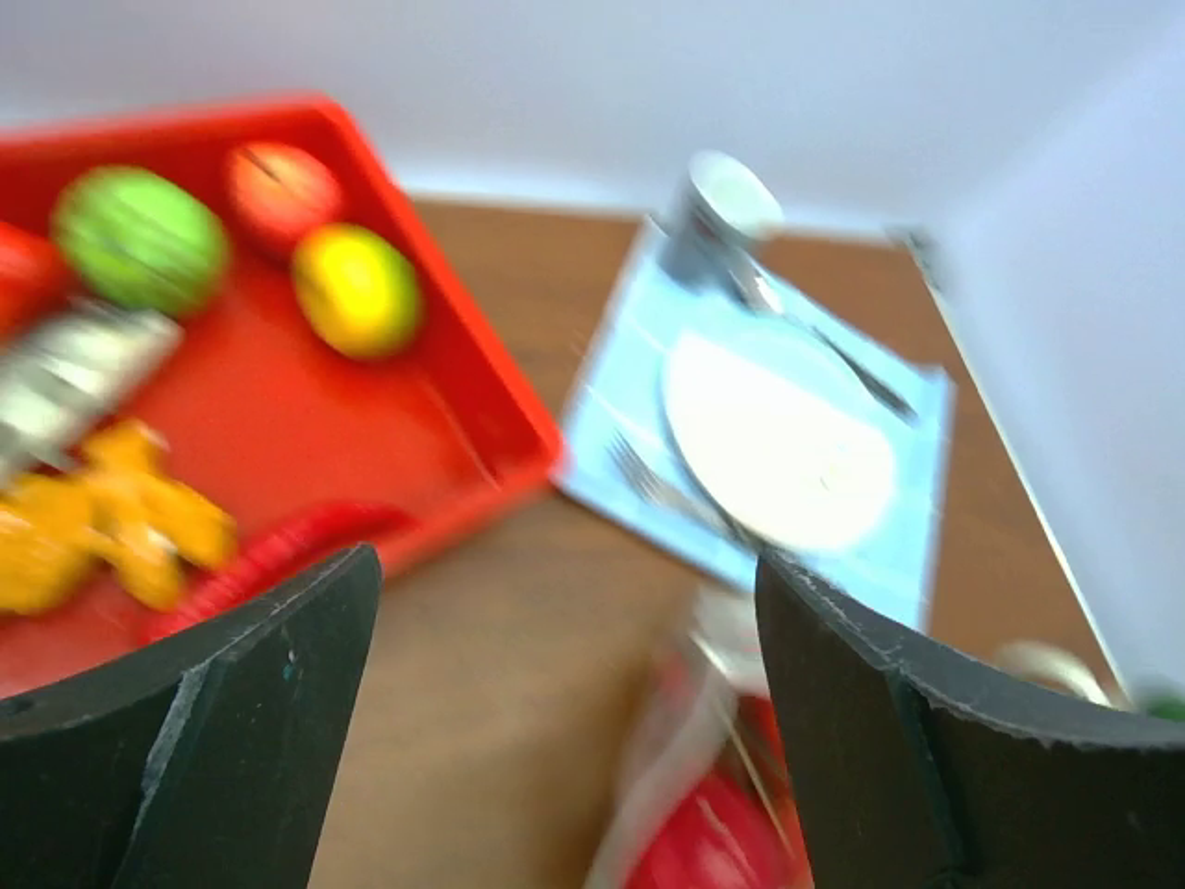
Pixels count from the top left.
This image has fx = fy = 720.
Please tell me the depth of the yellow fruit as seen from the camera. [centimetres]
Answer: 41.4 centimetres
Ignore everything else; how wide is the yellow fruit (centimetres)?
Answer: 8.3 centimetres
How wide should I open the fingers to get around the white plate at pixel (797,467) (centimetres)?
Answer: 21.3 centimetres
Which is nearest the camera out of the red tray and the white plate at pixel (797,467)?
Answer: the red tray
